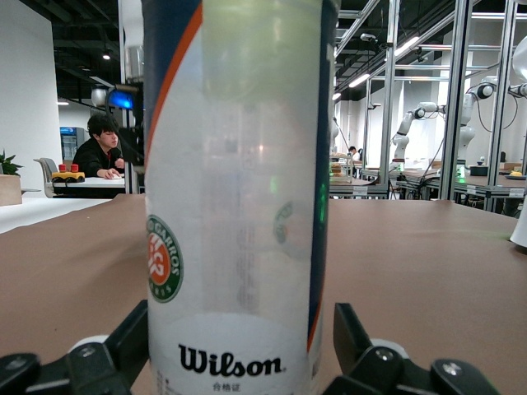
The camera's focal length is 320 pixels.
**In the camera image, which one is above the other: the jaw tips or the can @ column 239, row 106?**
the can @ column 239, row 106

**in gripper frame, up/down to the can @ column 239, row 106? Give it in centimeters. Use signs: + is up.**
9.6

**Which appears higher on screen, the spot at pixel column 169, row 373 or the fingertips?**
the fingertips

